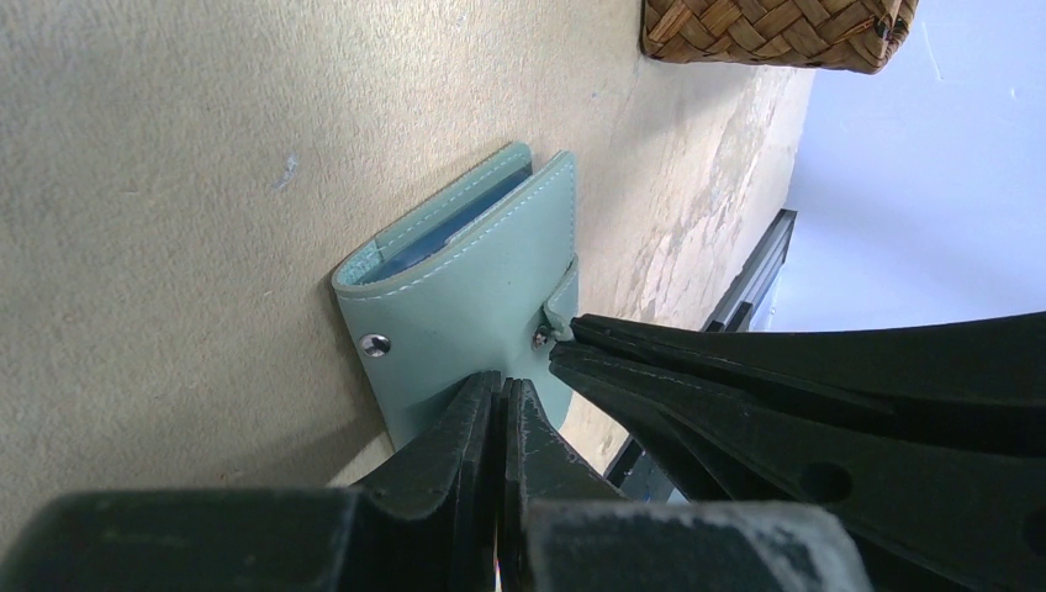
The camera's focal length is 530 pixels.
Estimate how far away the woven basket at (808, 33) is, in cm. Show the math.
True size ≈ 8.4 cm
Edge pixels: (642, 37), (904, 37)
Size in the image = 904 - 642 = 262 px
Distance = focal length × true size / size in the image = 530 × 8.4 / 262 = 17.0 cm
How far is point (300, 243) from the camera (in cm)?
10.4
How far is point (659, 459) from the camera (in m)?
0.156
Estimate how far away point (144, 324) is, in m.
0.085
